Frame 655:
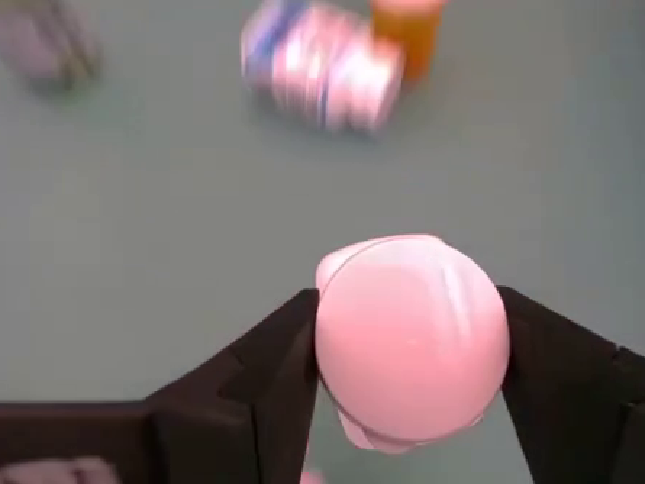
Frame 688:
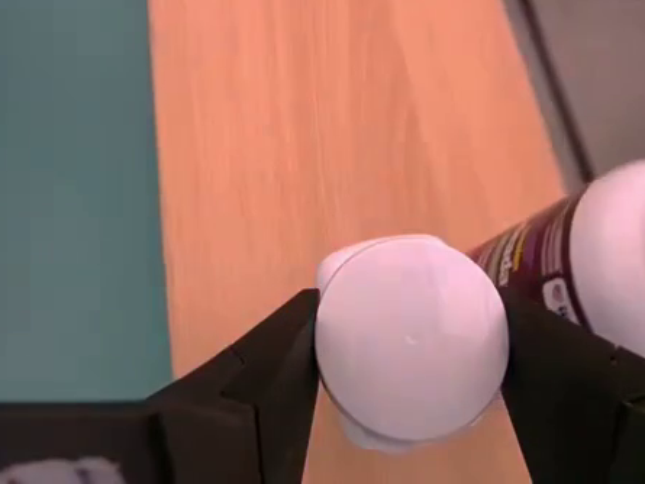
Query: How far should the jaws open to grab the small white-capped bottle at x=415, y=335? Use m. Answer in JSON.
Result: {"value_m": 0.038}
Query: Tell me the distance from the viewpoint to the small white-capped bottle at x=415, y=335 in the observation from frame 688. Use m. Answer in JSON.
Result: {"value_m": 0.089}
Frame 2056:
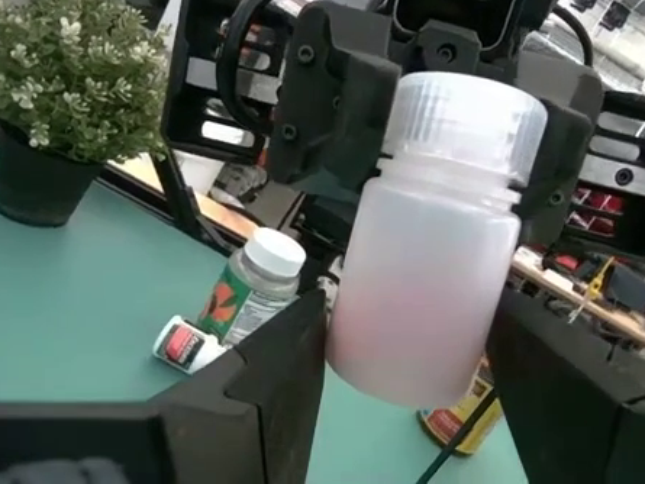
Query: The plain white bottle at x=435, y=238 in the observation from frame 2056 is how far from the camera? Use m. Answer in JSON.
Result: {"value_m": 0.084}
